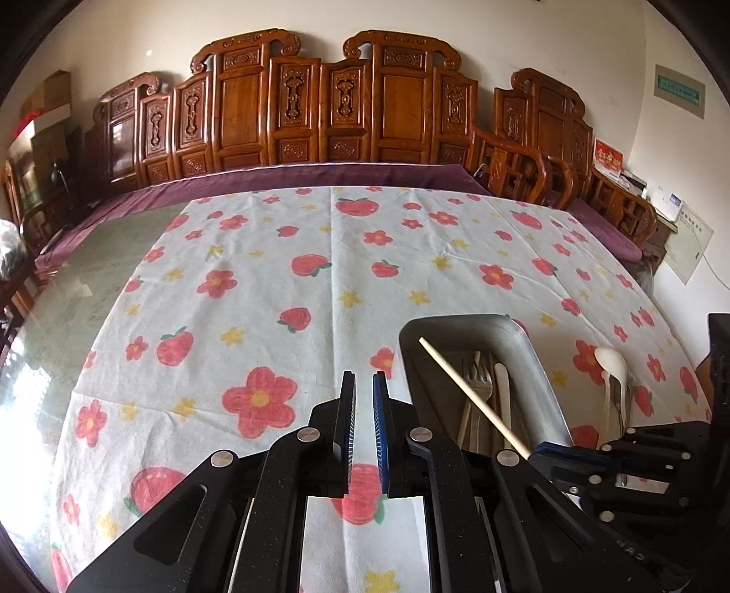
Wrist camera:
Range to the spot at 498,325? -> about 24.0 cm
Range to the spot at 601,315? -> about 33.0 cm
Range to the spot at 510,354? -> about 24.4 cm
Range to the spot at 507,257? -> about 41.0 cm
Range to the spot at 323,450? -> about 7.6 cm
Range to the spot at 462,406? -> about 23.1 cm
